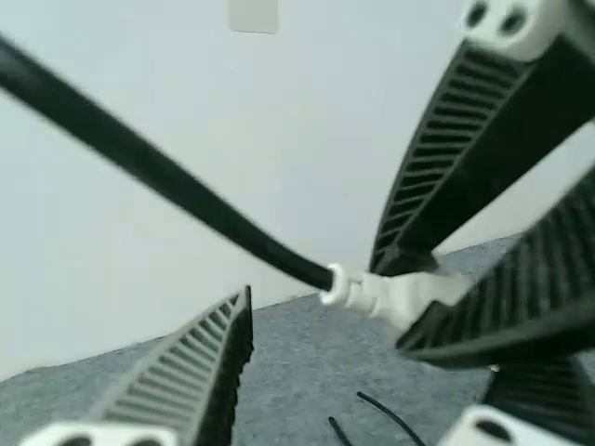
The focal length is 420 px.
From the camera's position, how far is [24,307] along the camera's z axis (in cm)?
43.3

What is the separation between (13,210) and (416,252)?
418 millimetres

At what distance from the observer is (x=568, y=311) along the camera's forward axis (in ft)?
0.226

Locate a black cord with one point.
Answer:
(168, 177)

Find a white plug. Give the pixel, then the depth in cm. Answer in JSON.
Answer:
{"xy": [381, 293], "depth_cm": 11.6}

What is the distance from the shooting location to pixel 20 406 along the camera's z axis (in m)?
0.430

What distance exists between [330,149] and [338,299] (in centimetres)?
42.7

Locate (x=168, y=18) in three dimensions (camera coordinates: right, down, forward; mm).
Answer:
(-127, -206, 421)

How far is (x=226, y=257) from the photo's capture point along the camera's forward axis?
1.650ft

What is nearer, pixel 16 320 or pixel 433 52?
pixel 16 320

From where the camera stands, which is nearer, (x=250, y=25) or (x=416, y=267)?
(x=416, y=267)

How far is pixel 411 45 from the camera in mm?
532

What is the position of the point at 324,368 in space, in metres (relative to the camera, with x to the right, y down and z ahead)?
(0.028, 0.141, 0.409)

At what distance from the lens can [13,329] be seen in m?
0.434

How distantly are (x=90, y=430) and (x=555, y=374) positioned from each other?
87 mm

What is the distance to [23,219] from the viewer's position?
16.28 inches

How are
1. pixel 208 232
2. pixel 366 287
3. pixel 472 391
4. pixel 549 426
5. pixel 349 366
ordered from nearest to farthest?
pixel 549 426 → pixel 366 287 → pixel 472 391 → pixel 349 366 → pixel 208 232

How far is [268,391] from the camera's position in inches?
15.38

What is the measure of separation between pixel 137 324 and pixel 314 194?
10.23 inches
